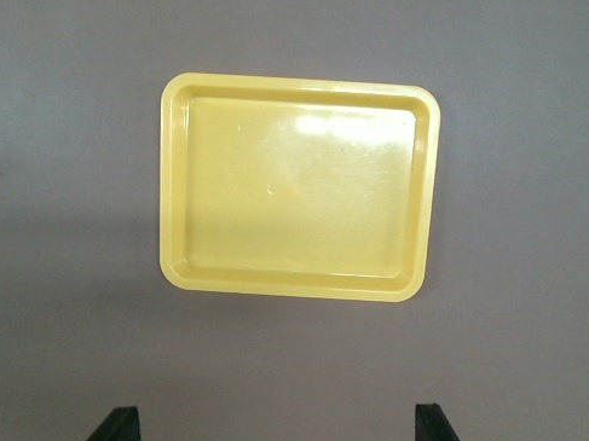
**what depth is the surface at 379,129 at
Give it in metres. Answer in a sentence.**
In this image, the depth of the surface at 379,129 is roughly 0.586 m.

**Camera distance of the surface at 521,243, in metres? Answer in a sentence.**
Seen from the camera, the surface at 521,243 lies at a depth of 0.591 m.

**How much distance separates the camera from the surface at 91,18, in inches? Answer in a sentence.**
In this image, the depth of the surface at 91,18 is roughly 23.2 in.

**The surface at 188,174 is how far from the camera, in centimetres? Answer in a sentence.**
The distance from the camera to the surface at 188,174 is 60.5 cm.

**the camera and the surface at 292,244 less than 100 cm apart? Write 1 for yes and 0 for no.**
1

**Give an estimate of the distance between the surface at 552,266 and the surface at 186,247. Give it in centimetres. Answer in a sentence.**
A string stretched from the surface at 552,266 to the surface at 186,247 would measure 47.6 cm.

